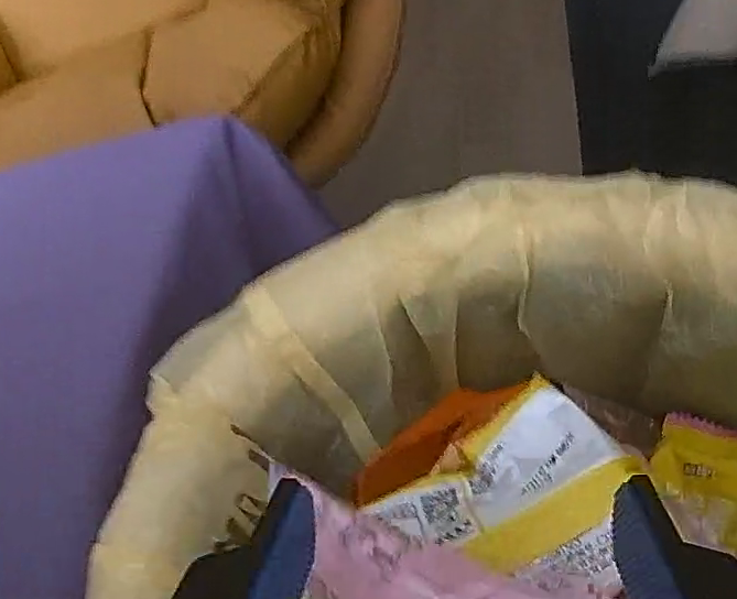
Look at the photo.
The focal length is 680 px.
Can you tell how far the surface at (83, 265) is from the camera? 12.7 inches
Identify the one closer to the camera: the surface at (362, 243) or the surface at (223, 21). the surface at (362, 243)
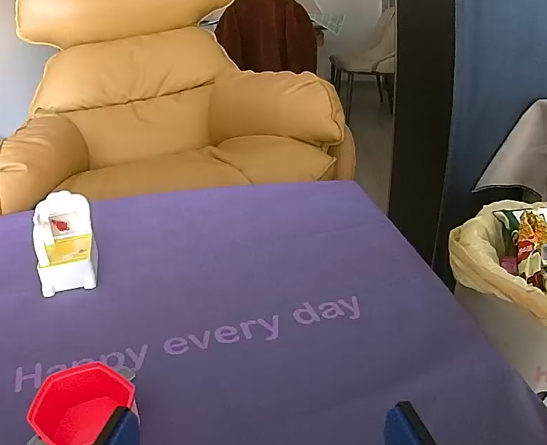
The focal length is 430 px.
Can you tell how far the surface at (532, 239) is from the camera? 15.6 inches
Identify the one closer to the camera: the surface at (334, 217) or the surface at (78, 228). the surface at (78, 228)
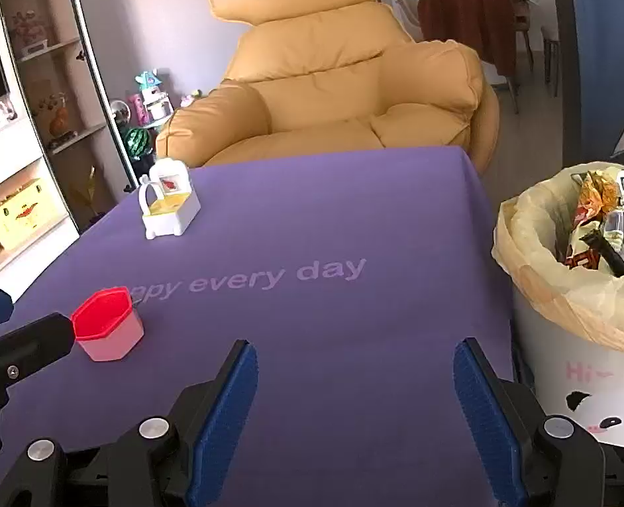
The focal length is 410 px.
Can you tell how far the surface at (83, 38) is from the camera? 63.0 inches
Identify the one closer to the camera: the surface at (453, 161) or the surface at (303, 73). the surface at (453, 161)
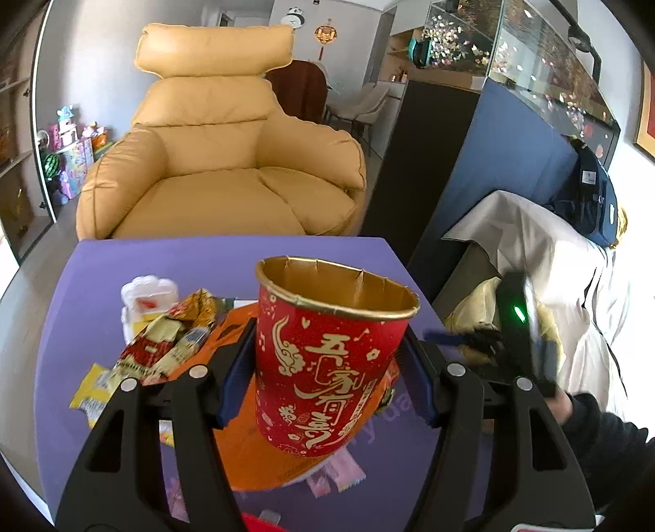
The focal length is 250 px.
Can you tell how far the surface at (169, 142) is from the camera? 25.2 inches
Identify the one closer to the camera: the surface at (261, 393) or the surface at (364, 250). the surface at (261, 393)
